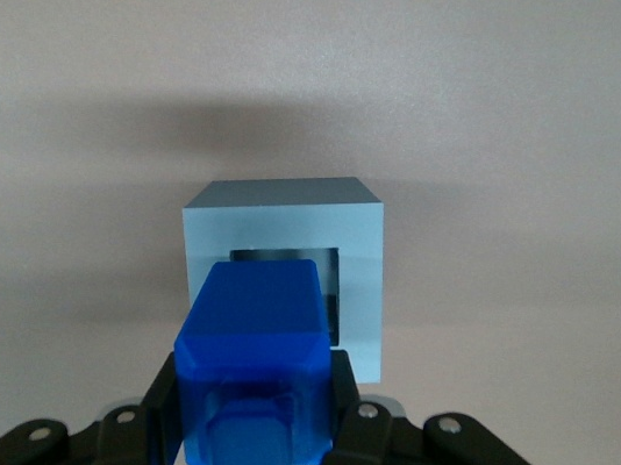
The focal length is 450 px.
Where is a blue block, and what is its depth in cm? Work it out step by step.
Pixel: (252, 355)
Opposite edges: (177, 373), (330, 370)
Span in pixels = sqrt((330 - 177)**2 + (373 - 370)**2) = 153 px
True span ~ 4.4 cm
Depth = focal length * true span / span in pixels = 450 * 4.4 / 153 = 12.9 cm
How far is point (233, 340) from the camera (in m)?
0.133
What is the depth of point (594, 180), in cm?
28.0
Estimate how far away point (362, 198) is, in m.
0.211
